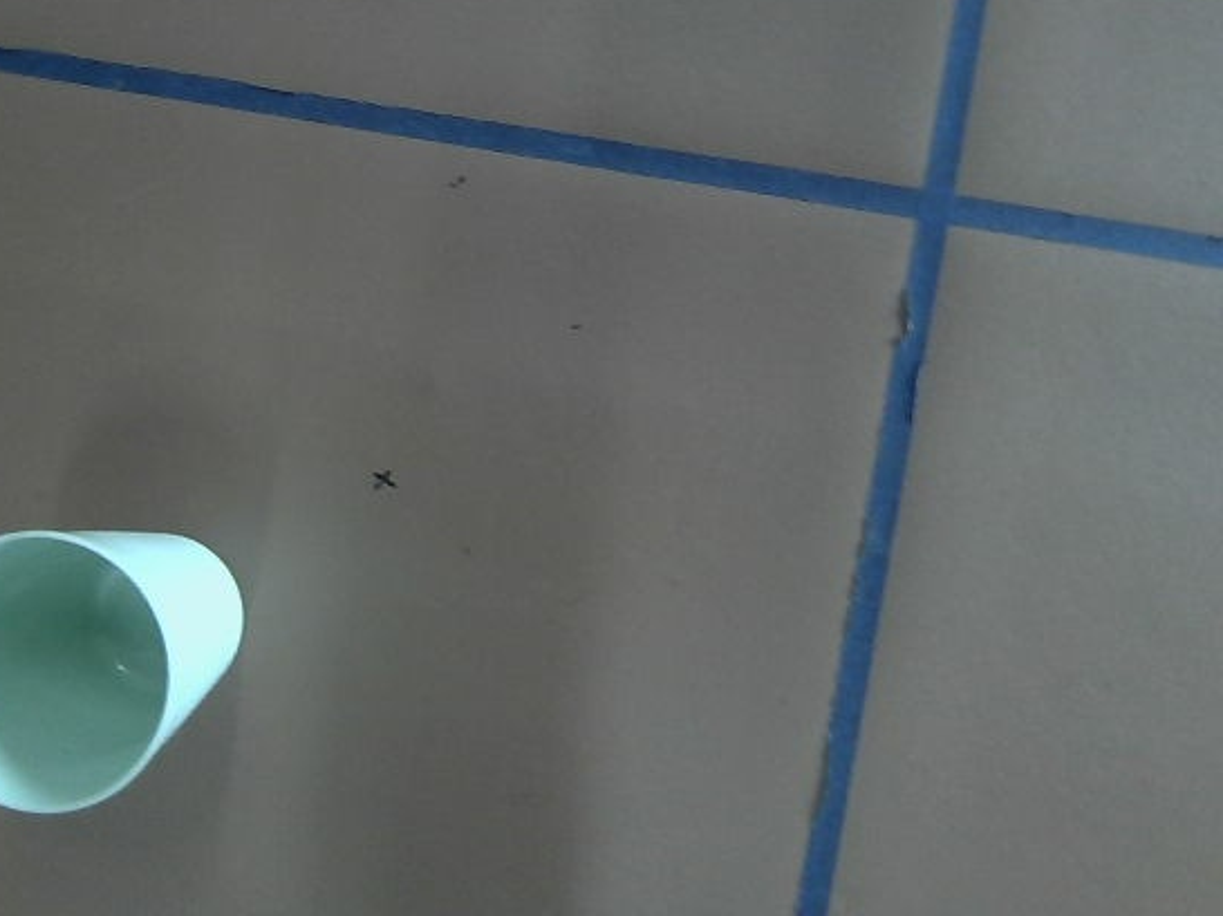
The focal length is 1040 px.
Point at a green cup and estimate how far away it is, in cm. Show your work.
Location: (66, 648)
Opposite edges: (75, 534), (75, 809)
Apparent size = 809 − 534 = 275 px
True size ≈ 8.4 cm
Depth = focal length × true size / apparent size = 1040 × 8.4 / 275 = 31.8 cm
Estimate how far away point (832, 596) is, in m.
0.34
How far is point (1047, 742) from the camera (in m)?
0.33
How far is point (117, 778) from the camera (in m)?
0.28
